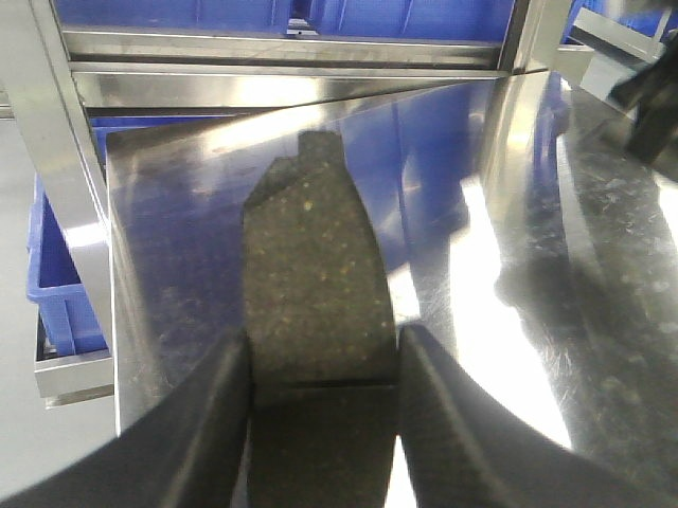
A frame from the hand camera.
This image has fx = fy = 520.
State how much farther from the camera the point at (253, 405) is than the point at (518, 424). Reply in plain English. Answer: It's 3.1 cm farther away.
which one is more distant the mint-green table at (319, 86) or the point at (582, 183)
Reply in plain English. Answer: I don't see the mint-green table anywhere in the frame.
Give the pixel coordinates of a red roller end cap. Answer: I don't see a red roller end cap.
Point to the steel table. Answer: (592, 319)
